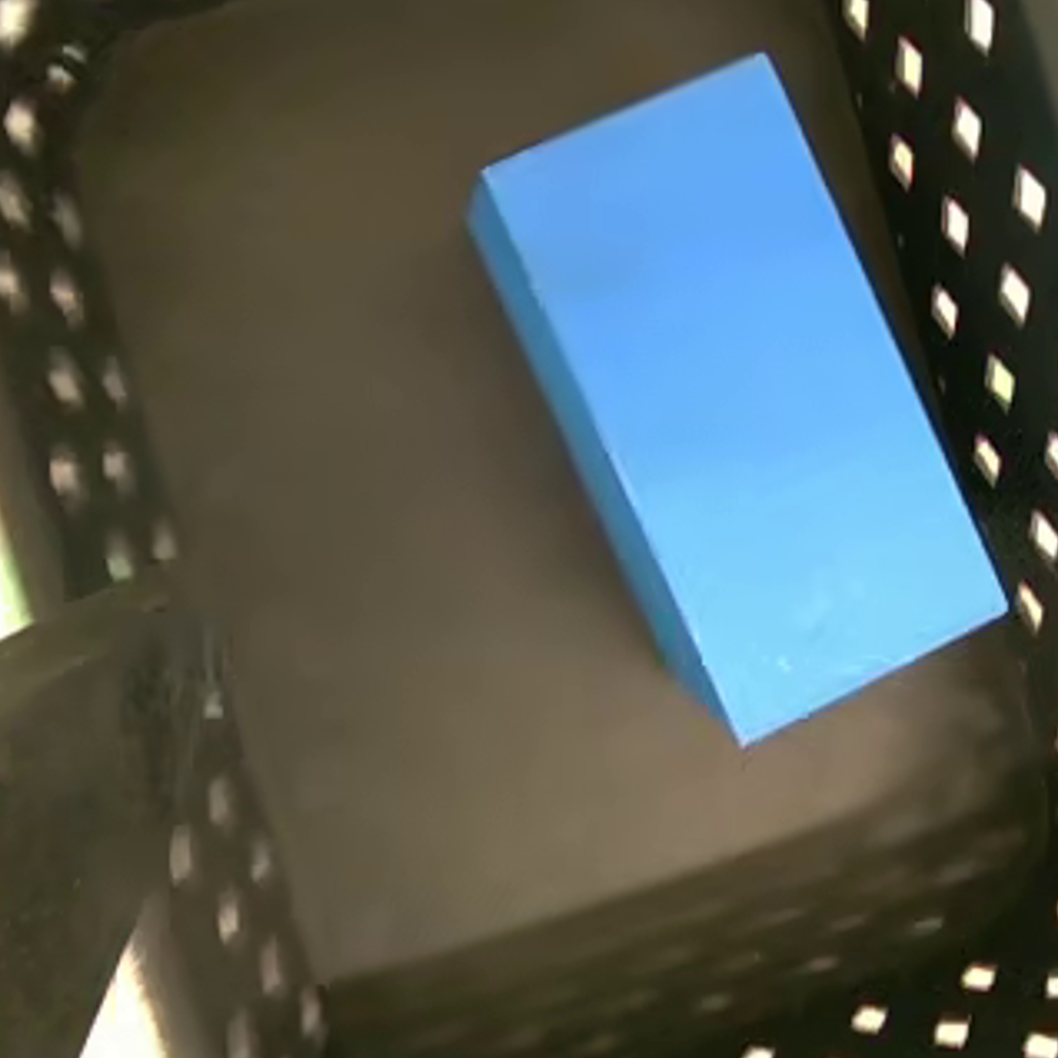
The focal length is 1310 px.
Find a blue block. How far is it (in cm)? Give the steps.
Position in the image: (663, 247)
Edges: (608, 118), (861, 686)
Apparent size = sqrt((861 - 608)^2 + (686 - 118)^2) = 622 px
True size: about 7.9 cm
Distance from the camera = focal length * true size / apparent size = 1310 * 7.9 / 622 = 16.6 cm
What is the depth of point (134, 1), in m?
0.187
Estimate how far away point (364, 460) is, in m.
0.201
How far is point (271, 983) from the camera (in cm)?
17.7
